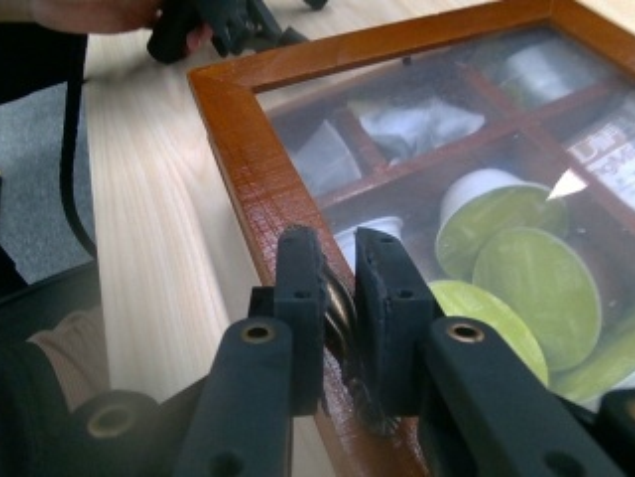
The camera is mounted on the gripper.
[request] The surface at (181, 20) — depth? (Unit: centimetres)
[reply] 32.1 centimetres.
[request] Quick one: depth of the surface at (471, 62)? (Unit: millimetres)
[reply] 222 millimetres.
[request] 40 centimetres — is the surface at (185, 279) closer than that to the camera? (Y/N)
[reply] Y.
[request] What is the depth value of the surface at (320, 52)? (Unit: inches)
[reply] 8.8 inches.
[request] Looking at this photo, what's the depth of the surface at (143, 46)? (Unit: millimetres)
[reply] 374 millimetres.
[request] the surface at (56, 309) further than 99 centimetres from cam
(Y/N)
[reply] N.
